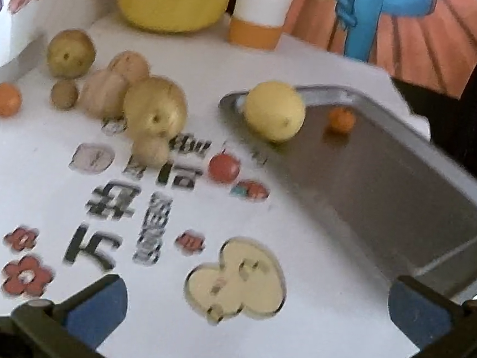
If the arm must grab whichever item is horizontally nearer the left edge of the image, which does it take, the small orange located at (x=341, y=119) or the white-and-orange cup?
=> the white-and-orange cup
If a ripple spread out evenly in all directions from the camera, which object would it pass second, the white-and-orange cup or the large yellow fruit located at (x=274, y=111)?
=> the white-and-orange cup
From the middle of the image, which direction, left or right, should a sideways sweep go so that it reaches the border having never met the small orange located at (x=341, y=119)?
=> left
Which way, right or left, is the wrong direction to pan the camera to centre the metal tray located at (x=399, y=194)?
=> left
